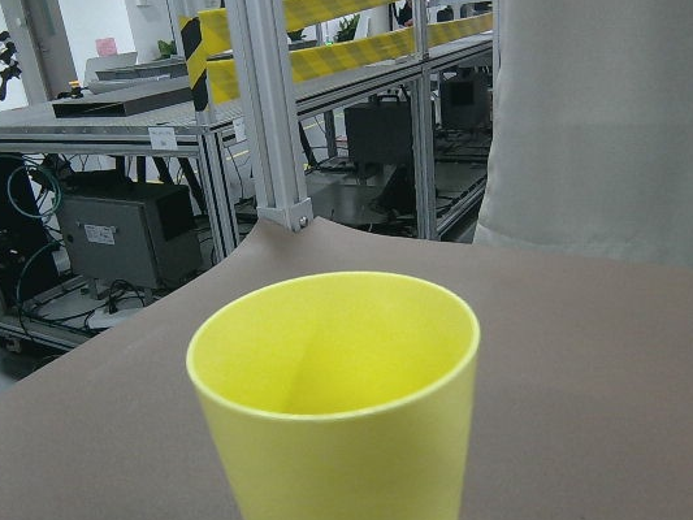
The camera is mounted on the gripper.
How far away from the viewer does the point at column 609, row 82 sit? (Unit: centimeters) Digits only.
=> 89.3
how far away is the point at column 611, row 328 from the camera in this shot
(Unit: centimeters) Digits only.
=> 32.3
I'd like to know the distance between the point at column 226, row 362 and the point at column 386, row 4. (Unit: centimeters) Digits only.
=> 201.5
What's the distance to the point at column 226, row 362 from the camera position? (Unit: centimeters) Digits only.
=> 18.5
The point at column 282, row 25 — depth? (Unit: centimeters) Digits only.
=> 43.0
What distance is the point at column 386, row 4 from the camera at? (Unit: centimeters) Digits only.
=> 199.2
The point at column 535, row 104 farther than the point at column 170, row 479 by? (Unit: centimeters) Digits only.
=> 67.5
